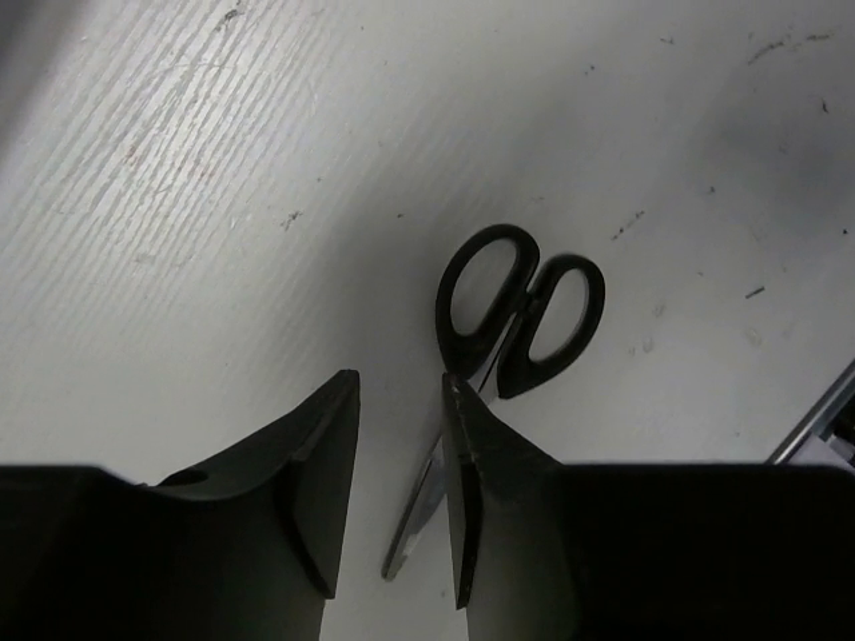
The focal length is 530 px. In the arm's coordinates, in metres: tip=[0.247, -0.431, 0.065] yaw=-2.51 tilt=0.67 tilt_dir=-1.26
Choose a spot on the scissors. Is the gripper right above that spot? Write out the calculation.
Scissors: at (497, 347)
Going straight down, the gripper lands at: (373, 339)
Error right in the image ≈ 0.047 m
Error up in the image ≈ -0.005 m
Image right, in the arm's axes = (cos(yaw), sin(yaw)) = (cos(-2.51), sin(-2.51)) = (-0.807, -0.590)
Image up, in the arm's axes = (-sin(yaw), cos(yaw)) = (0.590, -0.807)
Move = error right × image right + error up × image up = 0.047 × (-0.807, -0.590) + (-0.005) × (0.590, -0.807) = (-0.041, -0.024) m
Target = tip + move = (0.247, -0.431) + (-0.041, -0.024) = (0.206, -0.455) m
Length of the move = √((-0.041)² + (-0.024)²) = 0.048 m
Lined up (within 0.02 m)? 0.048 ≥ 0.02, so no
